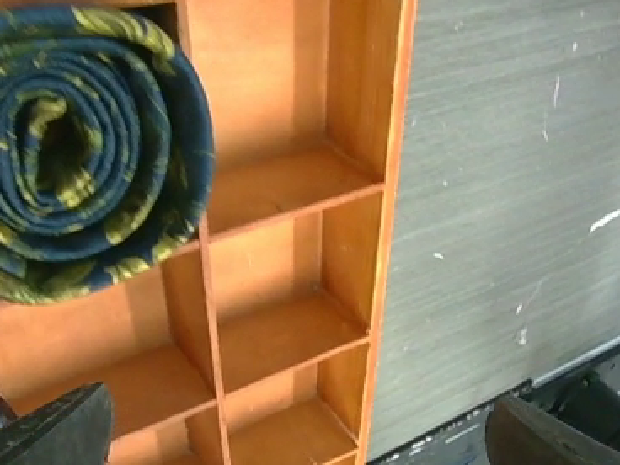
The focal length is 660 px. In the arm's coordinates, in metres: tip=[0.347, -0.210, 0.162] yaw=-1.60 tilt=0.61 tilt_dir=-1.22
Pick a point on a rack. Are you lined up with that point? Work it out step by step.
Rack: pixel (233, 352)
Spot straight below the gripper: (133, 211)
Gap right in the picture ≈ 0.044 m
Gap up in the picture ≈ -0.101 m
Picture right, in the arm's axes = (cos(yaw), sin(yaw)) = (cos(-1.60), sin(-1.60)) = (-0.029, -1.000)
Picture up, in the arm's axes = (-sin(yaw), cos(yaw)) = (1.000, -0.029)
Move = gap right × picture right + gap up × picture up = 0.044 × (-0.029, -1.000) + (-0.101) × (1.000, -0.029) = (-0.102, -0.041) m
Goal = tip + move = (0.347, -0.210) + (-0.102, -0.041) = (0.245, -0.251) m
Length of the move = √((-0.102)² + (-0.041)²) = 0.110 m
Lined up (within 0.02 m)? 0.110 ≥ 0.02, so no
